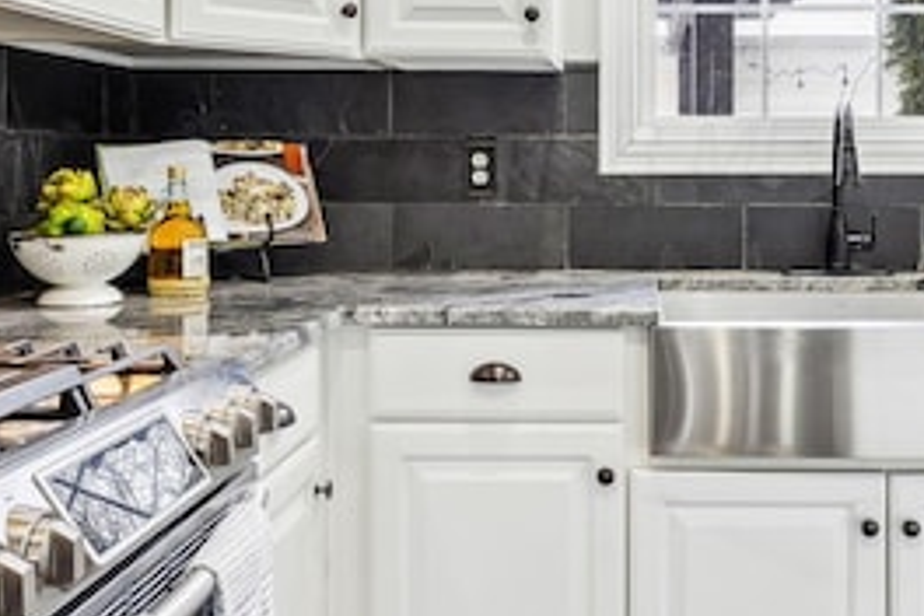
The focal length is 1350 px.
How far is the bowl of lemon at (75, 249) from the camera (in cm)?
229.9
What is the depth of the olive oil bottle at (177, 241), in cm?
249.2
